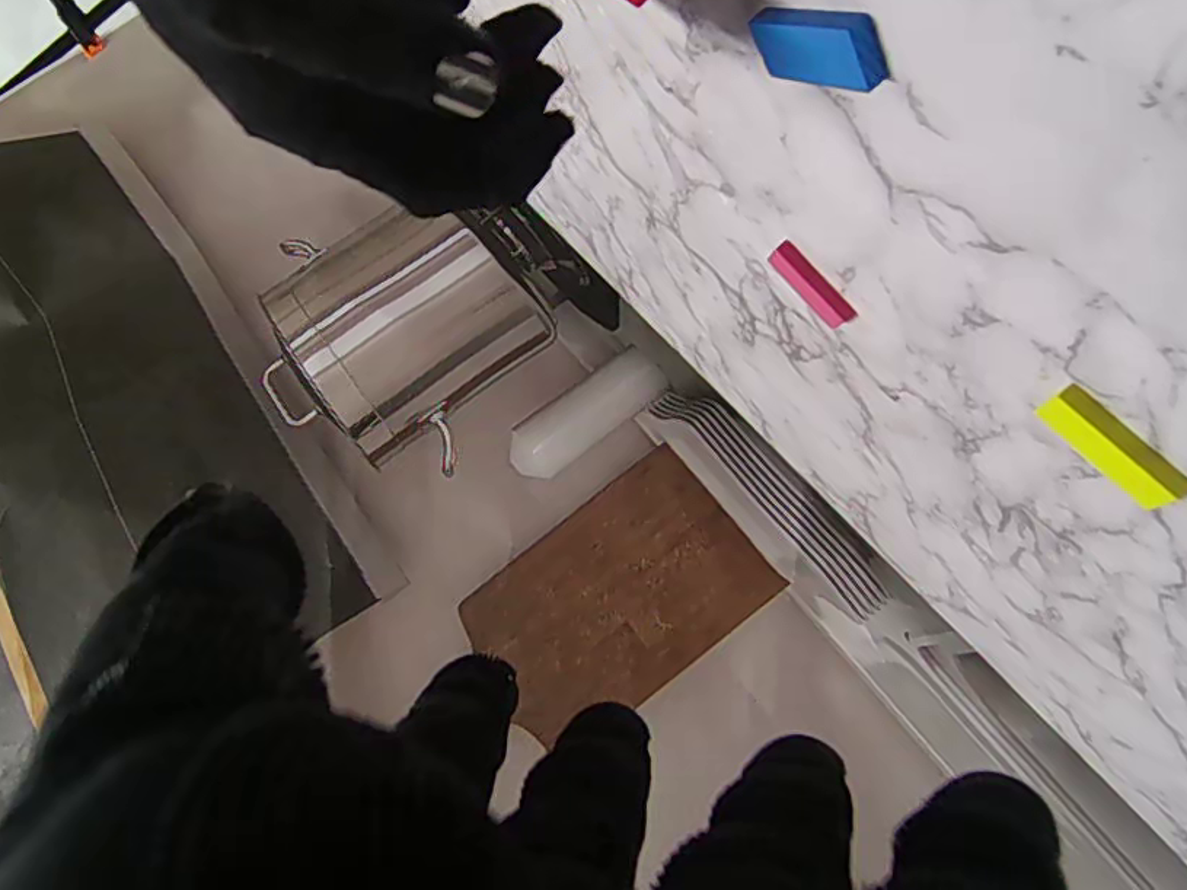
1. If I pad the canvas so the yellow domino at (1110, 447) ends up centred, which side needs the extra padding, left or right?
right
2. If the wrist rolled 180 degrees so the camera is upside down, would the yellow domino at (1110, 447) show up to the left or right of the blue domino at (819, 47)?
left
